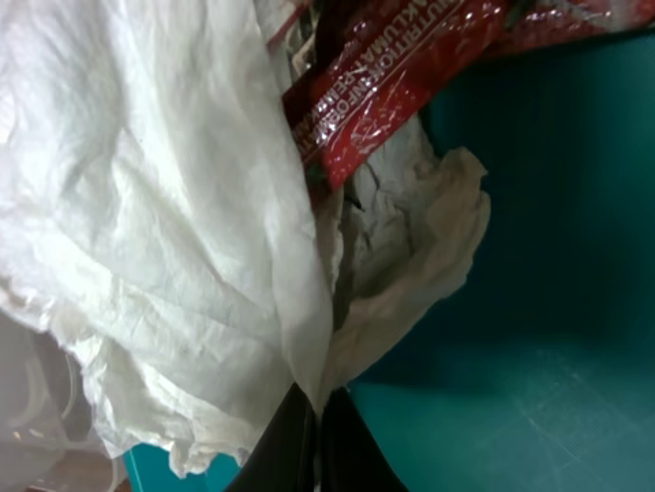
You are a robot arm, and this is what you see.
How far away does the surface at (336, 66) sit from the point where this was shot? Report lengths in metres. Roughly 0.076 m.
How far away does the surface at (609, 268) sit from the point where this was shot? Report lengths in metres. Roughly 0.080 m.
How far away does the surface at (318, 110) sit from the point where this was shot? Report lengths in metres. Roughly 0.079 m.
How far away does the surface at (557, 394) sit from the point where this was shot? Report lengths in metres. Roughly 0.089 m.
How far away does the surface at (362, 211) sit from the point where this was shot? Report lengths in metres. Roughly 0.088 m.
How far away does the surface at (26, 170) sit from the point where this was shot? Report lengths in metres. Roughly 0.091 m.
